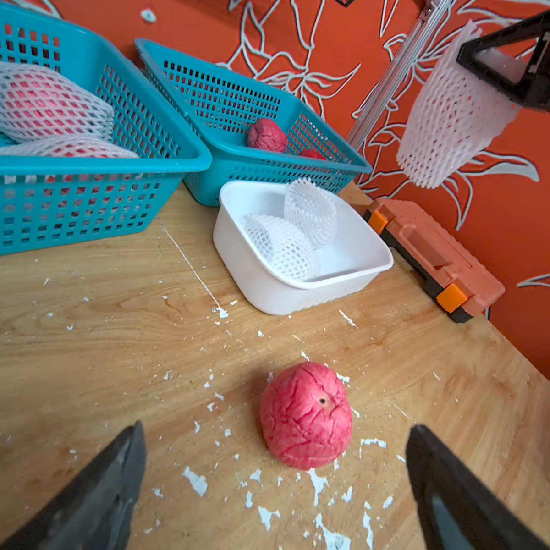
Can you tell me the distance from the gripper's fingers to the white tray at (264, 290)?
(A) 16.8 inches
(B) 8.7 inches
Answer: B
